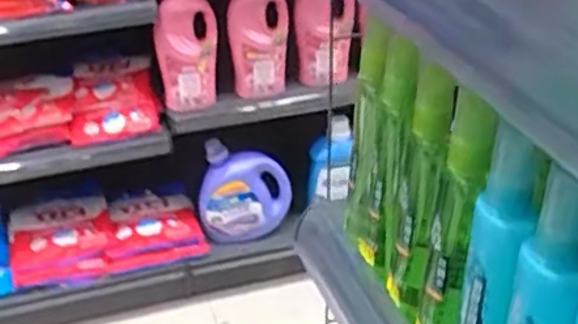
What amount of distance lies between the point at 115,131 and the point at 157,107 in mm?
115

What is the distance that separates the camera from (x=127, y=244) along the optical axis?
1865 mm

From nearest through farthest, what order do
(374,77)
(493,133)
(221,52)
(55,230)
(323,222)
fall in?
1. (493,133)
2. (374,77)
3. (323,222)
4. (221,52)
5. (55,230)

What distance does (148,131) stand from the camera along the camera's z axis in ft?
5.531

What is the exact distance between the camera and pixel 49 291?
72.69 inches

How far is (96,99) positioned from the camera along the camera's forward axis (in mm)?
1705

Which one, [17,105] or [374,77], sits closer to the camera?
[374,77]

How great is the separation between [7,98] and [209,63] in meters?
0.456

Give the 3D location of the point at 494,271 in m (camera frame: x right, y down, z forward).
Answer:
(0.098, 0.052, 0.373)

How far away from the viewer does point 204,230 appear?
190.7 centimetres

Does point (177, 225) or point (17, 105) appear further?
point (177, 225)

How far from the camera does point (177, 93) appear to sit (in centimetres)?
167.5

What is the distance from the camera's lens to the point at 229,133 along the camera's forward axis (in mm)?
1935

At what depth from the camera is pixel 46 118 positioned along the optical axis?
1.635 m

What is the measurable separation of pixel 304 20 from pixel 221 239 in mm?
594

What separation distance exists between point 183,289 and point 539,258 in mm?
1675

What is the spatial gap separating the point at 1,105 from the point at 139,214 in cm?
48.7

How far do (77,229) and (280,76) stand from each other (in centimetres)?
63.1

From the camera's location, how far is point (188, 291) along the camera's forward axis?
1944 mm

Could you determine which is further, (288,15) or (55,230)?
(55,230)

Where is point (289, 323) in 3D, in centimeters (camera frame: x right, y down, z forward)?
(0.1, 39.2, 185.9)

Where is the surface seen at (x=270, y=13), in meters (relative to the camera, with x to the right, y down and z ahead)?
(-0.041, -0.319, 1.632)

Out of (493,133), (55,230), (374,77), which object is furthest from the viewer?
(55,230)
